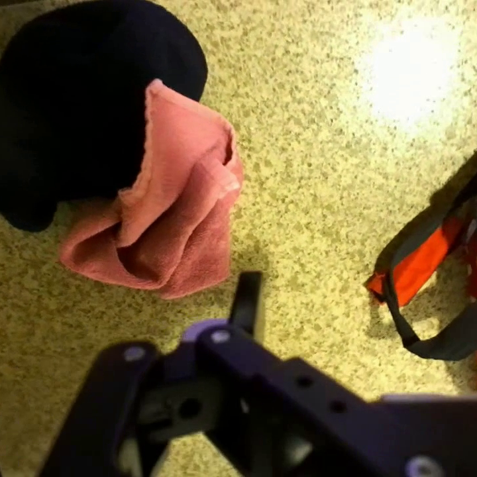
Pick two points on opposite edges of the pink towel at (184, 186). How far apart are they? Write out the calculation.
Actual span ≈ 16.4 cm
Edges: (130, 287), (222, 117)
Span in pixels = √((222 − 130)² + (287 − 117)²) = 193 px
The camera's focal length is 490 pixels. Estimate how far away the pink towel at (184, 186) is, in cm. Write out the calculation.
Distance from the camera = focal length × actual span / span in pixels = 490 × 16.4 / 193 = 41.6 cm
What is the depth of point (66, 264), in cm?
40.3
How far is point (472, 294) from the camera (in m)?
0.474
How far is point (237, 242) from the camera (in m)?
0.468
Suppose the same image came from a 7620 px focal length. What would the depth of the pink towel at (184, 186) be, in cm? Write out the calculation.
Distance from the camera = focal length × actual span / span in pixels = 7620 × 16.4 / 193 = 647.5 cm
